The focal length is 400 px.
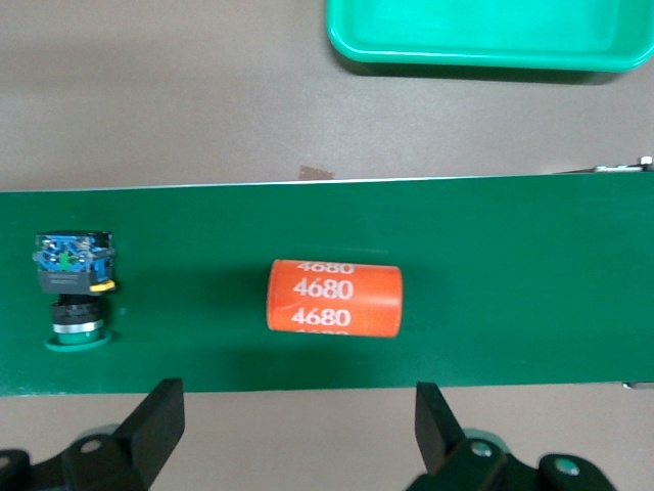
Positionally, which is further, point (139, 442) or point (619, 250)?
point (619, 250)

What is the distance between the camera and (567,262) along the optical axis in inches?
10.71

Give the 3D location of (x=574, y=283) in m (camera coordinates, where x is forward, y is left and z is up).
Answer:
(0.274, -0.171, -0.026)

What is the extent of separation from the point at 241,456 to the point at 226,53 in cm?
35.8

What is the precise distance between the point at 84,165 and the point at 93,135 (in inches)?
1.04

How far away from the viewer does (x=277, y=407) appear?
36.2 cm

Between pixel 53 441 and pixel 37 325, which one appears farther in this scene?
pixel 53 441

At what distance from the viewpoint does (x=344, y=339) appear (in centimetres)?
28.0

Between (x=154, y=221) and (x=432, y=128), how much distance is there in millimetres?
228

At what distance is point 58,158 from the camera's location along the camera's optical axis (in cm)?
33.4

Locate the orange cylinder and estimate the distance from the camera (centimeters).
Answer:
(333, 297), 22.6 centimeters

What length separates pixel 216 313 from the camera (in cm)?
27.9

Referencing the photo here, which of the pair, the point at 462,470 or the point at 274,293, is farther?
the point at 274,293

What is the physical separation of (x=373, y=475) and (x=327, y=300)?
23.8cm

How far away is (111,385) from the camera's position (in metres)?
0.286

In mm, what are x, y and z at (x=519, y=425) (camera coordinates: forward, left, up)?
(360, -175, -164)

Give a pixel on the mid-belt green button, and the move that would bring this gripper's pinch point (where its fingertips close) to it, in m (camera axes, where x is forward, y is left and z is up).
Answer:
(68, 281), offset (0.093, 0.160, 0.037)

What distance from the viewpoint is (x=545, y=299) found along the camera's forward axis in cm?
27.5

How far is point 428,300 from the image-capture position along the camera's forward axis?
0.276 meters
